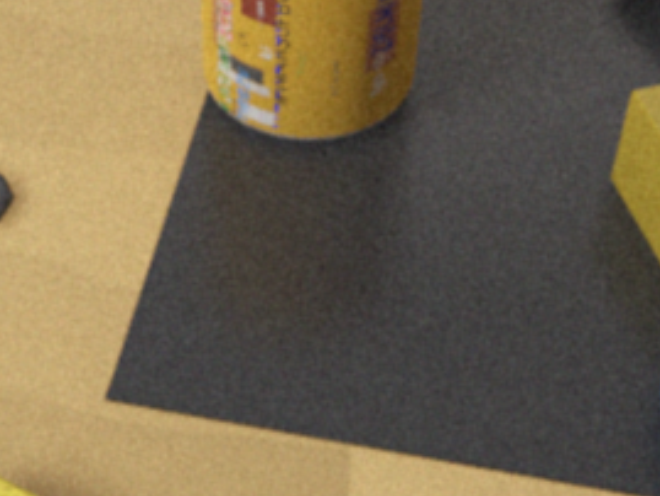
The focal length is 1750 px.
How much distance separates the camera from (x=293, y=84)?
57.7 centimetres

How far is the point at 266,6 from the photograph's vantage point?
0.56m

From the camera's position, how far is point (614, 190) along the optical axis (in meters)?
0.59

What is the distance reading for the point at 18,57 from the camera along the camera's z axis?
626mm

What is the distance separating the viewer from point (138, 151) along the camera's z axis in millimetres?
597
